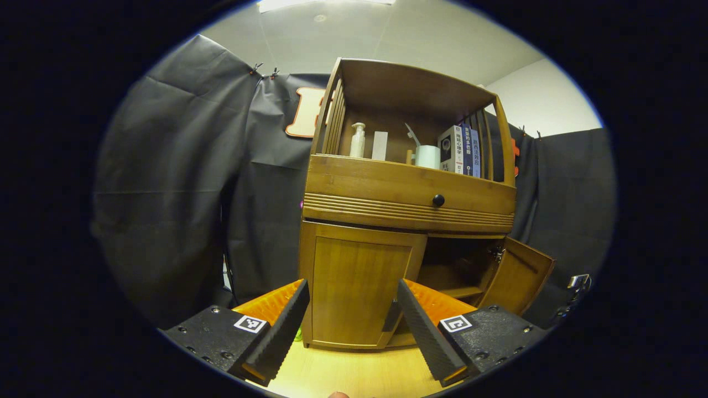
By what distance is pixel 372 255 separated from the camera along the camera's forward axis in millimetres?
365

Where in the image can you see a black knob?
(438, 200)

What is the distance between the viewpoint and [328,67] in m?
0.826

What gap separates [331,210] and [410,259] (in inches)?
8.37

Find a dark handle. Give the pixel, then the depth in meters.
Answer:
[391,316], 0.362 meters

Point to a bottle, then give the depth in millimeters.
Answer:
(358, 140), 608 millimeters

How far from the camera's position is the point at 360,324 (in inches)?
15.05

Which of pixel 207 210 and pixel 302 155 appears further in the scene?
pixel 302 155

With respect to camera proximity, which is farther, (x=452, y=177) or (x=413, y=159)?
(x=413, y=159)

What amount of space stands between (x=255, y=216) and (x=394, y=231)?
66.7cm

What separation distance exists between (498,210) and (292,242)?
2.836 ft

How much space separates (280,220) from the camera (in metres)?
0.828

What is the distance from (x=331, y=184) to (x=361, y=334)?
1.616ft

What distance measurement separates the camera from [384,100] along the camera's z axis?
0.652m

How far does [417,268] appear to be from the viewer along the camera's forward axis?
36.5 cm

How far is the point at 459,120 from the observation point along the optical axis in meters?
0.668

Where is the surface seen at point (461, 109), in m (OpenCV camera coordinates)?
(0.468, -0.454, 0.569)

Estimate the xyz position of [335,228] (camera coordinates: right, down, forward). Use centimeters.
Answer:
(-3.7, 6.5, 35.9)

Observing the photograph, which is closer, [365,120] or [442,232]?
[442,232]

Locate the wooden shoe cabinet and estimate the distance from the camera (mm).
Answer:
(406, 190), 350 mm

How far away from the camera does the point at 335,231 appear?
14.16 inches
